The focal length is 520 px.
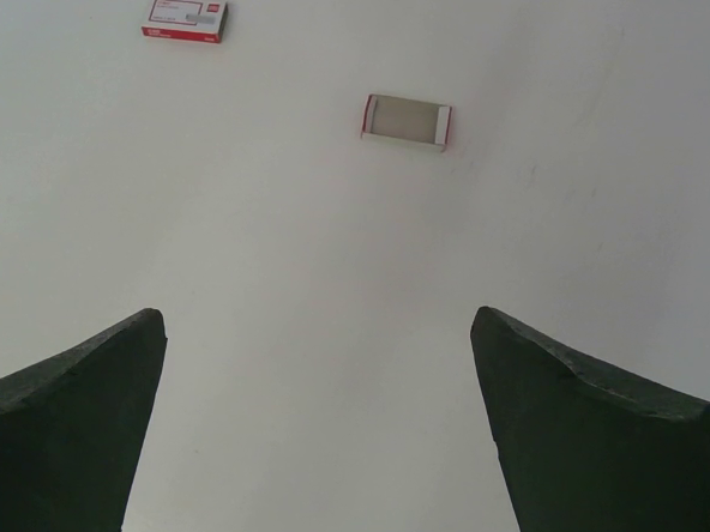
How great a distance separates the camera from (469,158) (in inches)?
16.28

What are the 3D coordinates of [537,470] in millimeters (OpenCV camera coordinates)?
(38, 42, 109)

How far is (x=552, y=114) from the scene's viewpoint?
431mm

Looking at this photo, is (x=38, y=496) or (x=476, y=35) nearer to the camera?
(x=38, y=496)

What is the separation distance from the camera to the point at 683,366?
1.213 feet

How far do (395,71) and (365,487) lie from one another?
1.069ft

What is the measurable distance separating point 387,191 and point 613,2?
282mm

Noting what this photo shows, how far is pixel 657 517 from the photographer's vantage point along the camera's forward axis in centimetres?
7.1

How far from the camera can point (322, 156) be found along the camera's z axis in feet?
1.339

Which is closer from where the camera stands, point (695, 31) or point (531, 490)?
point (531, 490)

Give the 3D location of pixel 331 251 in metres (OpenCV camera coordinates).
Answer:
(-0.018, -0.011, 0.384)

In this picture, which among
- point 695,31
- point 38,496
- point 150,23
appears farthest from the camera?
point 695,31

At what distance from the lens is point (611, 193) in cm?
41.0

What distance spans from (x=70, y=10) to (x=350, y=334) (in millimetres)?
386

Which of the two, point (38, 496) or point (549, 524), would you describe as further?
point (549, 524)

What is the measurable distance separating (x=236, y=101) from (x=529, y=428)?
379 mm

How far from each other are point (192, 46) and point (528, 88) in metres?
0.289

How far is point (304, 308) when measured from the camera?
0.369 m

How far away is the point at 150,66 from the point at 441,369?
345 mm

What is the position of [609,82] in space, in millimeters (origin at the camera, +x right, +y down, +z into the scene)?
(214, -155, 444)

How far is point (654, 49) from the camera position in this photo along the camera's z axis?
0.457 metres

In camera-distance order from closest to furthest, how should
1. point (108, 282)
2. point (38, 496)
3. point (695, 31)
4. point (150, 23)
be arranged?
point (38, 496), point (108, 282), point (150, 23), point (695, 31)

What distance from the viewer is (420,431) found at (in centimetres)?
34.6
